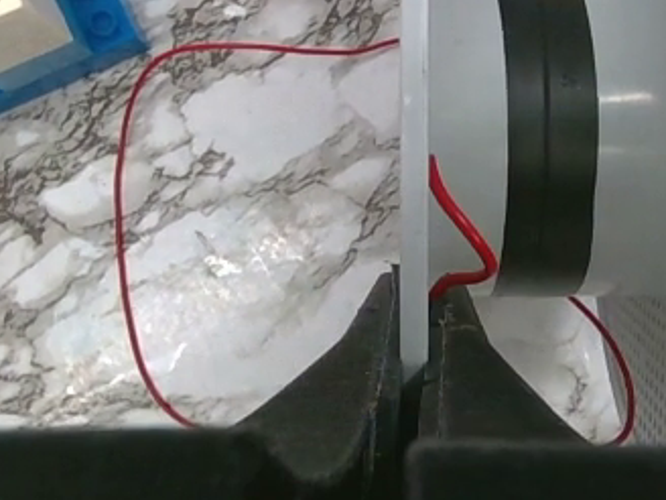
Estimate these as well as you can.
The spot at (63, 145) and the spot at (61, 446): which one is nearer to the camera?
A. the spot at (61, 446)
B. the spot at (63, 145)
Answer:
A
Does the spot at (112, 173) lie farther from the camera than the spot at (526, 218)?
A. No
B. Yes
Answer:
B
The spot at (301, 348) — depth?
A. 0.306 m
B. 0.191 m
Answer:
A
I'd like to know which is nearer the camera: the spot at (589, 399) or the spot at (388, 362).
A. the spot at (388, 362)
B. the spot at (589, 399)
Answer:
A
